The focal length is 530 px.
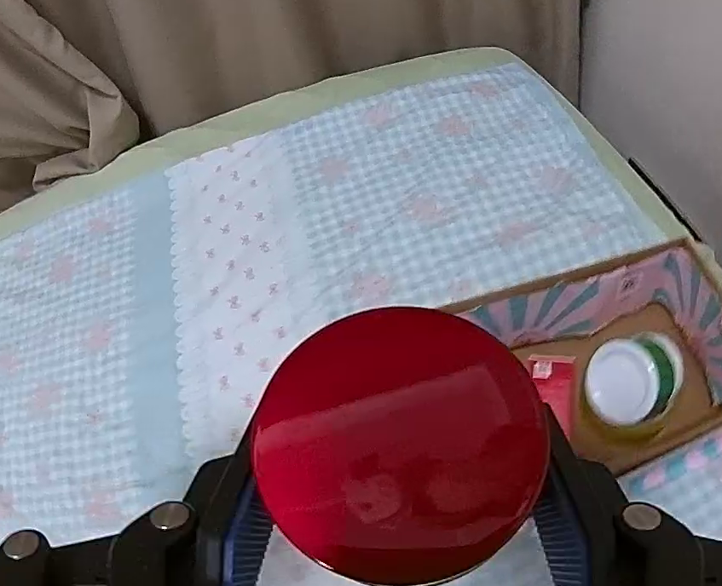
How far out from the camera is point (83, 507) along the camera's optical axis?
46.7 cm

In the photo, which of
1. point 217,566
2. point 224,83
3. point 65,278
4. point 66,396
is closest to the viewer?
point 217,566

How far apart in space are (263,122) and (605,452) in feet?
2.15

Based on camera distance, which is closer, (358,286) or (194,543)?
(194,543)

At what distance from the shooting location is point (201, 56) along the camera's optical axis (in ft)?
2.58

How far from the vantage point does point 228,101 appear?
0.87 meters

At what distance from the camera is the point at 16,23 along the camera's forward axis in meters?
0.56

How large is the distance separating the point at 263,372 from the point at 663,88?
713 mm

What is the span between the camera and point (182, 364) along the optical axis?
0.55m

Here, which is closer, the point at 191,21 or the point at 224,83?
the point at 191,21

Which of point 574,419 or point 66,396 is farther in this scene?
point 66,396

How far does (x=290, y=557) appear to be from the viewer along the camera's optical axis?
0.41 metres

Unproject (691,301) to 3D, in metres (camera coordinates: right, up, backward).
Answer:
(0.308, -0.010, -0.420)

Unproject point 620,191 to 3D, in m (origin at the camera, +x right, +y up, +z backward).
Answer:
(0.311, 0.122, -0.567)

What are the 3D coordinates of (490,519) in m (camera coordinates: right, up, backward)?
(0.021, -0.039, -0.081)

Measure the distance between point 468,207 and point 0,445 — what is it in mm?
655

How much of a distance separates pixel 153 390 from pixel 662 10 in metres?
0.86

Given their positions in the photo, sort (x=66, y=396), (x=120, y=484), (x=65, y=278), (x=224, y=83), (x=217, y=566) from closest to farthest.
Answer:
(x=217, y=566) → (x=120, y=484) → (x=66, y=396) → (x=65, y=278) → (x=224, y=83)

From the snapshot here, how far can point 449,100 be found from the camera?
71.2cm

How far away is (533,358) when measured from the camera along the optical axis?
0.45m

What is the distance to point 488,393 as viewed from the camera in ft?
0.30

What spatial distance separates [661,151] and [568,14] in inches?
11.32

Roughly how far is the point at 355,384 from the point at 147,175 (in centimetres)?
75.4
